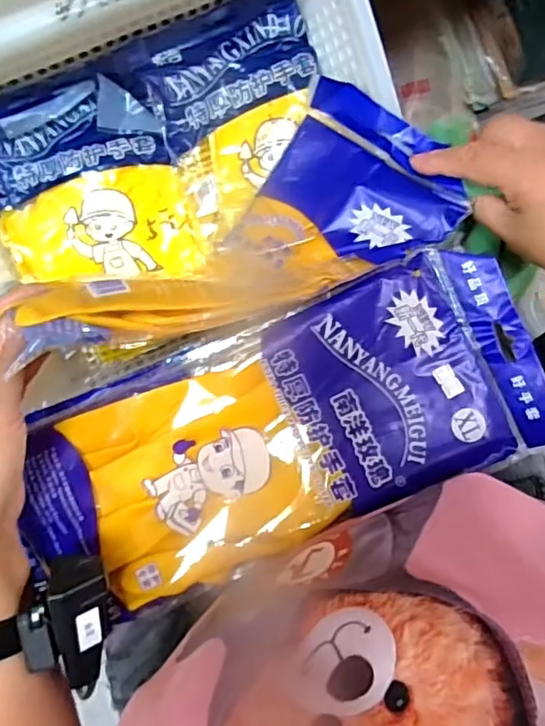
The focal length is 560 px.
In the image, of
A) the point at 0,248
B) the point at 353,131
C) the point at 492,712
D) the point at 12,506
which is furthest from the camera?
the point at 0,248

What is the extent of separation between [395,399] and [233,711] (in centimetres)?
21.8

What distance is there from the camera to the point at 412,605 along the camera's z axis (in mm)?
207

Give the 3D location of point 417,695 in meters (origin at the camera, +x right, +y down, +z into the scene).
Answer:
(0.049, 0.112, 0.189)

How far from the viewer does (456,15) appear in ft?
2.088

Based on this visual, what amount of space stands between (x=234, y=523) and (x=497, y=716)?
218 millimetres

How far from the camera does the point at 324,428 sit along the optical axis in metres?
0.370

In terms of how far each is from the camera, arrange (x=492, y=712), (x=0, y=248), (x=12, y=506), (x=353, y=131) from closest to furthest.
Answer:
(x=492, y=712)
(x=12, y=506)
(x=353, y=131)
(x=0, y=248)

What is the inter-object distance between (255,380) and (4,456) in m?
0.151

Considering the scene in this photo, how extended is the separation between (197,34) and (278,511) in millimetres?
337

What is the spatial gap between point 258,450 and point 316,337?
8.3 cm

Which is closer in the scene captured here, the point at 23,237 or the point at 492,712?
the point at 492,712

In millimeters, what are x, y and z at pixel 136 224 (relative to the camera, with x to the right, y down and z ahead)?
(-104, -107, 435)

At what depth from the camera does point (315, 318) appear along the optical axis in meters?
0.364

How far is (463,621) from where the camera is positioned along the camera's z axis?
19.1 centimetres

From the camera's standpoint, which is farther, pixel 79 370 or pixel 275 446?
pixel 79 370

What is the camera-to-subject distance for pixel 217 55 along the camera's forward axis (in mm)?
414

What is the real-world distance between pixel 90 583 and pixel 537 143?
37.8cm

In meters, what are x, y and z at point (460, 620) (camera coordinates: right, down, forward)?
(0.064, 0.088, 0.192)

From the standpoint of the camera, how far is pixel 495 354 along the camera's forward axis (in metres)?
0.361

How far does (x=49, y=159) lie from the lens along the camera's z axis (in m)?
0.418

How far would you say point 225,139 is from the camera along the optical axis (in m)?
0.428

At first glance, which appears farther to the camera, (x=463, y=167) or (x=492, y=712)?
(x=463, y=167)
